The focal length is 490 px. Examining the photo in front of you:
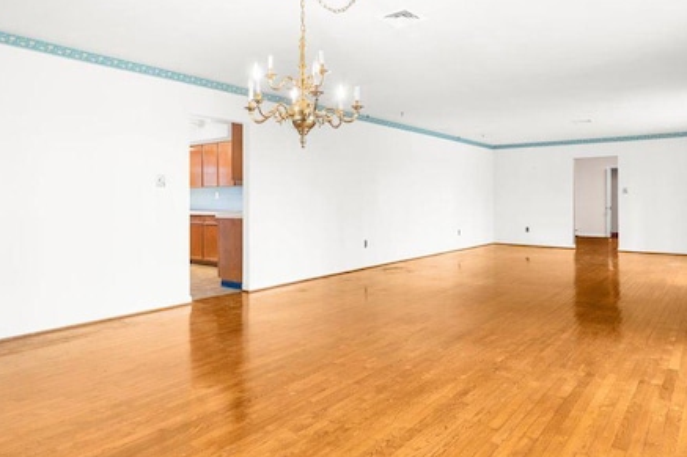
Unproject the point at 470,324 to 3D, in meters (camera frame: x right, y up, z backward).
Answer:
(1.23, -0.92, -4.61)

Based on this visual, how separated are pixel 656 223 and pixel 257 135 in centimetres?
870

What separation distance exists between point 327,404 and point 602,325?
2.95 m

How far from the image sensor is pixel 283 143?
22.4 feet

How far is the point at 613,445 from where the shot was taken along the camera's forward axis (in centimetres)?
226

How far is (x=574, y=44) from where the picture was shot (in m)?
4.28

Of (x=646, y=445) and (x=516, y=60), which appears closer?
(x=646, y=445)

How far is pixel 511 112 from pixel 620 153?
4251mm

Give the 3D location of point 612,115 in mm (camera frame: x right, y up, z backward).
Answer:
(4524, 1903, -7780)

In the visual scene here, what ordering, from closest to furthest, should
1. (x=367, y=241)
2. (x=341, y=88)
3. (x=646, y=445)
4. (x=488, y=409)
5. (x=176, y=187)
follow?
(x=646, y=445)
(x=488, y=409)
(x=341, y=88)
(x=176, y=187)
(x=367, y=241)

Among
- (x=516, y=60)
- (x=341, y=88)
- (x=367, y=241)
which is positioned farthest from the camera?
(x=367, y=241)

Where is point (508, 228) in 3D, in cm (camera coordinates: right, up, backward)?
(428, 0, -1226)

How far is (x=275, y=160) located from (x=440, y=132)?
180 inches

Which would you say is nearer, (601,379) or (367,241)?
(601,379)

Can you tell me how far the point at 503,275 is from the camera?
24.6 feet

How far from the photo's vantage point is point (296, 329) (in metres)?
4.62

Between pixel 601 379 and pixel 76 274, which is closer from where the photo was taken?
pixel 601 379

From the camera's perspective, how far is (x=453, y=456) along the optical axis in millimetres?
2253

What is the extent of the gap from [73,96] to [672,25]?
5.38m

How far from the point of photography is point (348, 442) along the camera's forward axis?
2.44 meters

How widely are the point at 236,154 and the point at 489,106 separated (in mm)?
3813

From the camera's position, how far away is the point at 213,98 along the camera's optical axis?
6.04 meters

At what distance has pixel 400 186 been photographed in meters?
9.14
